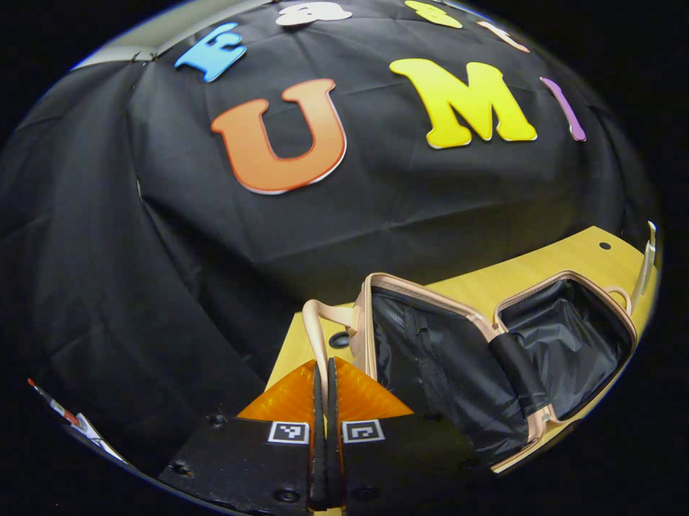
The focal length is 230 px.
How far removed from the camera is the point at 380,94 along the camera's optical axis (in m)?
0.381

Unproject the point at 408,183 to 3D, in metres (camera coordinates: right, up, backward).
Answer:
(0.138, 0.180, -0.452)

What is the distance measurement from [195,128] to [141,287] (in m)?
0.439

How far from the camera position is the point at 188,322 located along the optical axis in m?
0.409

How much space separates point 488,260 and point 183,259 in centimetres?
75.3

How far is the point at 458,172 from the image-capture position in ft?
1.415

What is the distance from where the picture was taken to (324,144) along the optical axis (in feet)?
1.344

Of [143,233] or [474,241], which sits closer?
[143,233]

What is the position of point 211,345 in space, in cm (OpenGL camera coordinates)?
(-31.3, -23.9, -43.6)

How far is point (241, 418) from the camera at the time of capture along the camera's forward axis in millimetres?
59

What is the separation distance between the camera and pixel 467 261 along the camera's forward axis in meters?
0.511

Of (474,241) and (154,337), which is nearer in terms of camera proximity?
(154,337)

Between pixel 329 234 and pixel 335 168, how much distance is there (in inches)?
6.42

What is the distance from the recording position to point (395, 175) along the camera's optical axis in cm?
44.3

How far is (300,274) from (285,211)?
0.174 metres

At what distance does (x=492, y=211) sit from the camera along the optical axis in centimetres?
45.8

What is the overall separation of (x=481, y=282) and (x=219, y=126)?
73.7 cm

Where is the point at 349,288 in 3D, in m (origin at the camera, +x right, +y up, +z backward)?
(0.012, -0.084, -0.548)

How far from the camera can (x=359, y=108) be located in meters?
0.391

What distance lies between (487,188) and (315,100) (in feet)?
1.464
